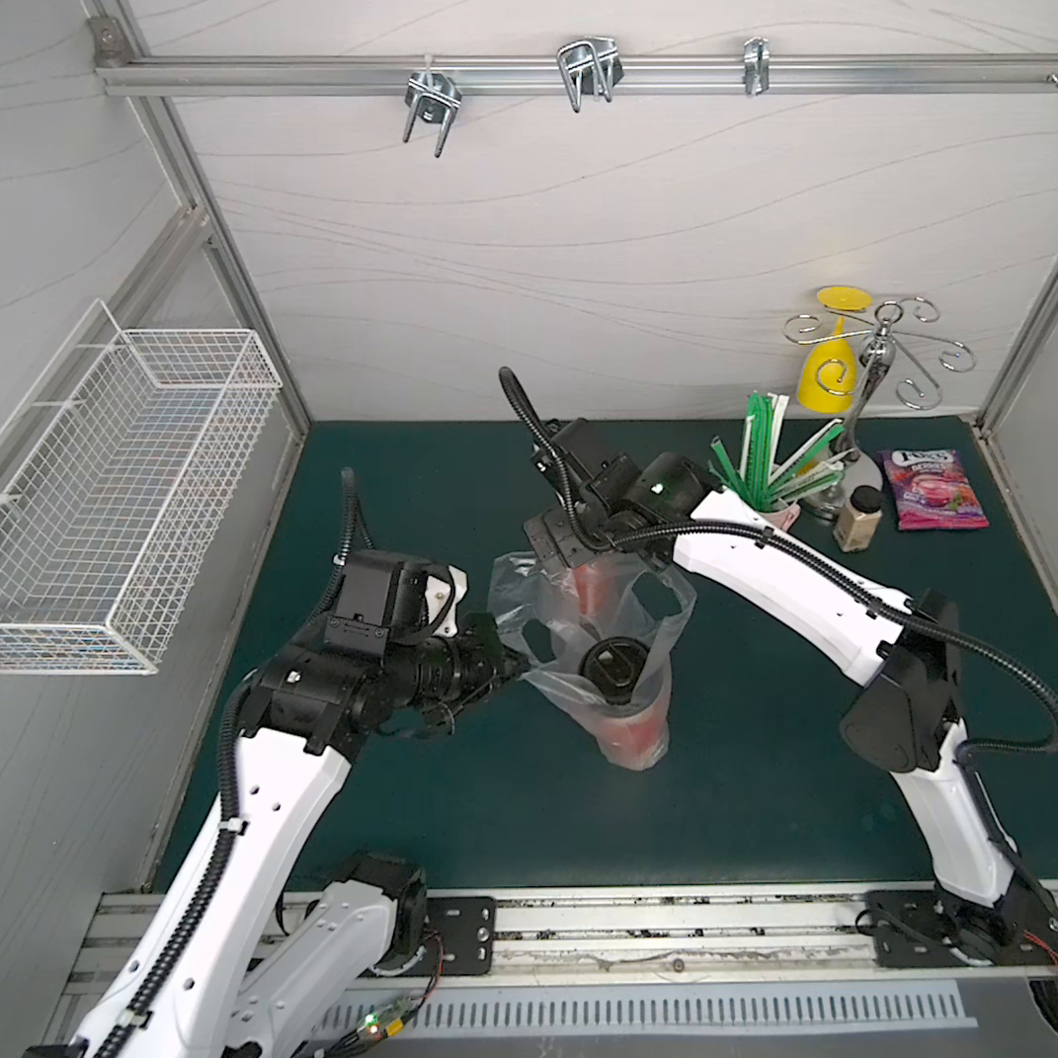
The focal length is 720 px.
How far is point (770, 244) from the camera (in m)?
1.00
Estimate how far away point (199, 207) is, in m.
0.94
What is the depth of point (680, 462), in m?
0.61
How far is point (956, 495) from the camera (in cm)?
111.9
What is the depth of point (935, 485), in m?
1.12
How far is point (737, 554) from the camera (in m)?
0.56
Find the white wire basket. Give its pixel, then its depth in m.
(80, 542), 0.694 m
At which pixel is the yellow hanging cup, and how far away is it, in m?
(835, 358), 1.046 m
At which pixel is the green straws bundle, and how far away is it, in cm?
(765, 486), 103.2 cm
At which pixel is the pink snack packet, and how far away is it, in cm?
(931, 490), 111.9 cm
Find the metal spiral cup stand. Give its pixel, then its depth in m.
(851, 468), 1.106 m
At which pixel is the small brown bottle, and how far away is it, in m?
(857, 522), 1.020 m
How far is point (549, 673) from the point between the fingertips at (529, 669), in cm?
2.5
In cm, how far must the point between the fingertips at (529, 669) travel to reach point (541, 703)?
3.7
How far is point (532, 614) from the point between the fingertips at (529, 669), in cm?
6.9
